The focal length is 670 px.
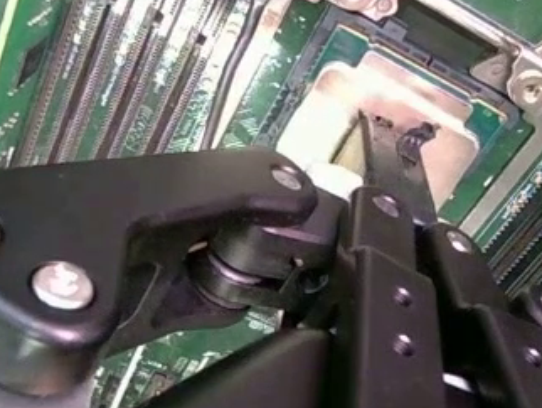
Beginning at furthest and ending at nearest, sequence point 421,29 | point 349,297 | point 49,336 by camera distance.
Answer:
point 421,29 → point 349,297 → point 49,336

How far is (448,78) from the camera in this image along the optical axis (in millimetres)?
149

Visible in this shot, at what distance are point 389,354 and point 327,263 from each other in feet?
0.12

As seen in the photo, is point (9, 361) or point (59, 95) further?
point (59, 95)

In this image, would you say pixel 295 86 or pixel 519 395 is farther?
pixel 295 86

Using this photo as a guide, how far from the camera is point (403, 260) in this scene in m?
0.10

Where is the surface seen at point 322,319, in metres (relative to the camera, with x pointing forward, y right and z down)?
(0.098, 0.008, 0.017)

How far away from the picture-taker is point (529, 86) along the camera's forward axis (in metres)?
0.15

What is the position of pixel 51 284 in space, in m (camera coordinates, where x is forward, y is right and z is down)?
(0.071, -0.023, 0.008)

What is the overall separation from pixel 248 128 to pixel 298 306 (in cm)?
5.9

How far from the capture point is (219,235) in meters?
0.11

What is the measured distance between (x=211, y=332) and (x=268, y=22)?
98mm

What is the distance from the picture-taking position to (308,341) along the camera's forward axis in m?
0.09

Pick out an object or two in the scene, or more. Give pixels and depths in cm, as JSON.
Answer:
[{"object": "silver cpu", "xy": [332, 105], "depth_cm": 15.1}]

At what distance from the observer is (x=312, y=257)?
11.2cm

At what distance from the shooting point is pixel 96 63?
156 mm

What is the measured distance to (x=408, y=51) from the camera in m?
0.15

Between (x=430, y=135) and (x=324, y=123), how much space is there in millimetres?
25
